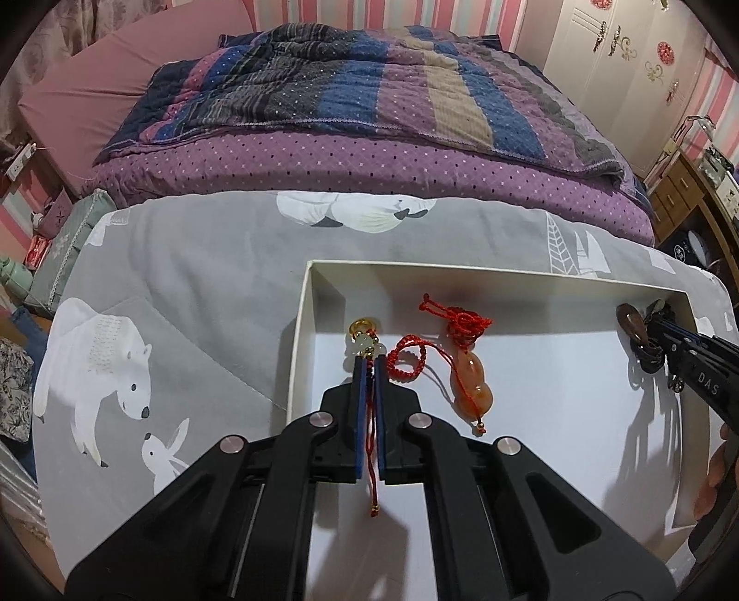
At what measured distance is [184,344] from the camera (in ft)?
0.439

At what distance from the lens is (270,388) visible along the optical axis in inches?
5.03

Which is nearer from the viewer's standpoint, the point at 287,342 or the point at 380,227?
the point at 287,342

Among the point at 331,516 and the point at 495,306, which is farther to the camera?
the point at 495,306

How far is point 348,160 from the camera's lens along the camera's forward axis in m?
0.645

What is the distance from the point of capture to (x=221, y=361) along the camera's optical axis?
132 millimetres

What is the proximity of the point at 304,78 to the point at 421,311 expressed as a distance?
1.023 metres

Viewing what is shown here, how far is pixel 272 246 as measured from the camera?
162mm

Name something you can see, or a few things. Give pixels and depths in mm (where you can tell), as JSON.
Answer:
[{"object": "white tray", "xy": [304, 333], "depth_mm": 117}, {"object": "orange gourd pendant", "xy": [470, 378], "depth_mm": 130}, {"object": "purple dotted sheet", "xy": [369, 156], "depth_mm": 647}, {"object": "red bracelet", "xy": [407, 356]}]

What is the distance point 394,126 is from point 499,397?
0.706m

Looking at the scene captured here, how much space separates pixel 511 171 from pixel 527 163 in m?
0.072

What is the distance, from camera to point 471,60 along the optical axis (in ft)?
3.375

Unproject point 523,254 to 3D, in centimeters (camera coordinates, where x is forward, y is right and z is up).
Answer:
(17.5, 10.6, 2.7)

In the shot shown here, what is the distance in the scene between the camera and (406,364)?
13.7cm

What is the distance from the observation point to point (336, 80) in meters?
0.760

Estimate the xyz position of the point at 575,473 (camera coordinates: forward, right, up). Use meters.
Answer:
(0.110, 0.122, -0.105)

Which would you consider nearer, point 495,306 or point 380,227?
point 495,306

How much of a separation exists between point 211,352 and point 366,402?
0.092 metres
